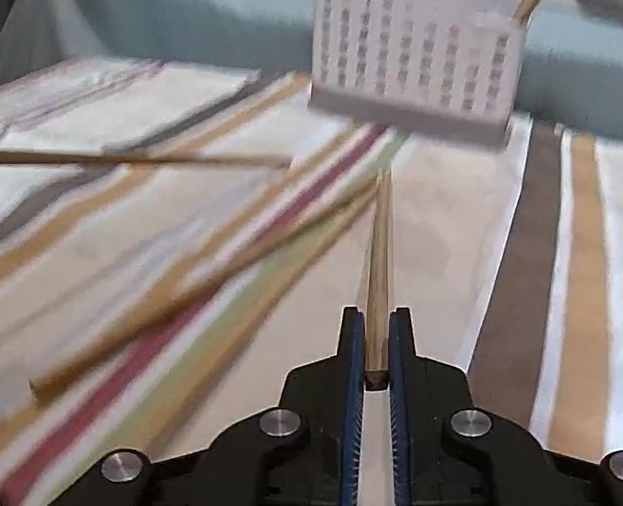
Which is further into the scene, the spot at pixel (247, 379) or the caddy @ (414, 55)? The caddy @ (414, 55).
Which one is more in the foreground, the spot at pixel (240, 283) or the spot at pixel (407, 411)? The spot at pixel (407, 411).
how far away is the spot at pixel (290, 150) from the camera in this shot 37.9 cm.
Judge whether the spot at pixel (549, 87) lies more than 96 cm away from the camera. No.
